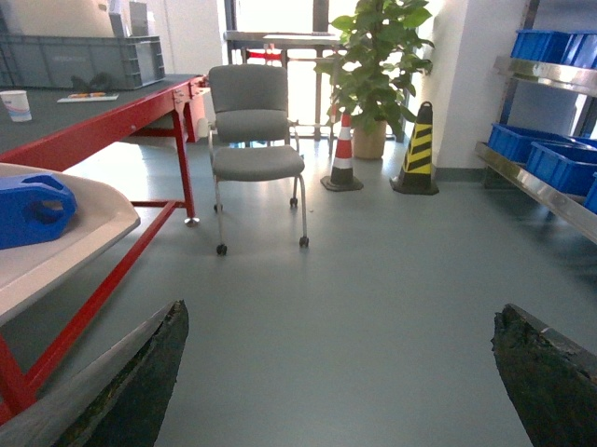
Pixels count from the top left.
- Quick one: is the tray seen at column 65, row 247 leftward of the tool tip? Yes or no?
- Yes.
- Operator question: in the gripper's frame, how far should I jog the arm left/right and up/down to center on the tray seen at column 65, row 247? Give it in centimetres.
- Left: 20.1 cm, then down: 8.9 cm.
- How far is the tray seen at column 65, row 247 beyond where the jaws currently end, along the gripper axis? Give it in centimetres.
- Approx. 16.9 cm.
